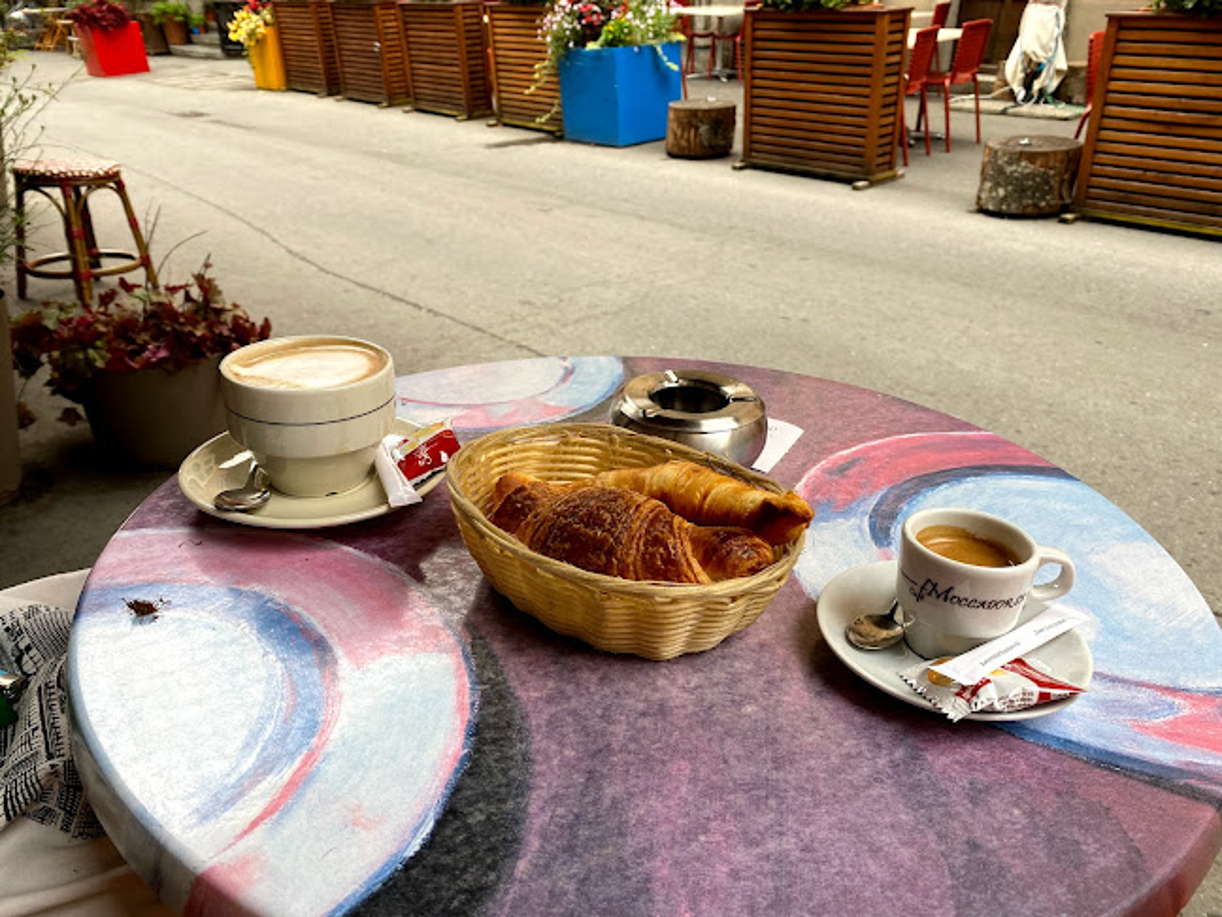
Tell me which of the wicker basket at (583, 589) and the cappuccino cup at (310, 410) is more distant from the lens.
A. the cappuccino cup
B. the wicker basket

A. the cappuccino cup

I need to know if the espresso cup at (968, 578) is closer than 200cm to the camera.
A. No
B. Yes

B. Yes

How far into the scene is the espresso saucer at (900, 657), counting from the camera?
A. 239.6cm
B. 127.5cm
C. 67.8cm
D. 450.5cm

C. 67.8cm

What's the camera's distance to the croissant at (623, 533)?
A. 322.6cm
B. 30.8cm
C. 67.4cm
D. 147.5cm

C. 67.4cm

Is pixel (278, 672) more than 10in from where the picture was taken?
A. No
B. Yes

B. Yes

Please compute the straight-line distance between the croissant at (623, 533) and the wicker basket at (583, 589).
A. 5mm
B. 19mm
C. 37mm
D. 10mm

C. 37mm

